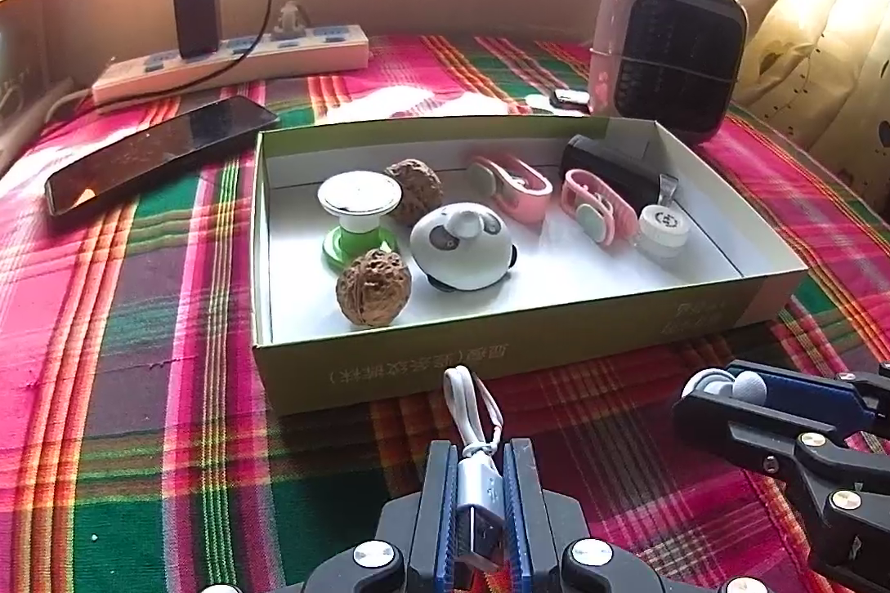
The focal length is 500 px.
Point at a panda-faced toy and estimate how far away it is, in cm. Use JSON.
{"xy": [461, 245], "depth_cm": 20.5}
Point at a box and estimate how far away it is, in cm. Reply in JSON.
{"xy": [352, 366], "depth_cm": 15.0}
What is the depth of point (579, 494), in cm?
15.7
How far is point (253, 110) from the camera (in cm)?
29.5
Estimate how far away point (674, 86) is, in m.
0.321
